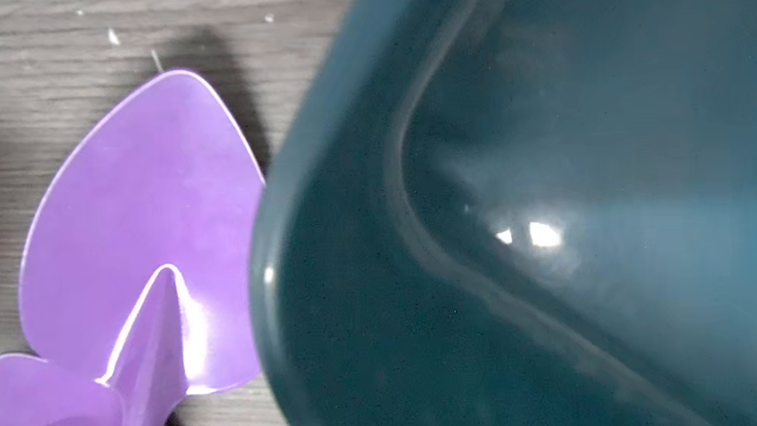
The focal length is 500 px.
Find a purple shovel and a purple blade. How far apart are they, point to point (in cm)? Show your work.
Purple shovel: at (135, 254), depth ~ 14.6 cm
Purple blade: at (150, 201), depth ~ 14.0 cm
Offset in the image plane ~ 1.6 cm
Depth offset = 14.6 - 14.0 = 0.6 cm
Total distance = sqrt(offset in the image plane**2 + depth offset**2) = sqrt(1.6**2 + 0.6**2) = 1.7 cm
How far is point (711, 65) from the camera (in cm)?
11.6
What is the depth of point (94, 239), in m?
0.144
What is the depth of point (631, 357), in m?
0.141
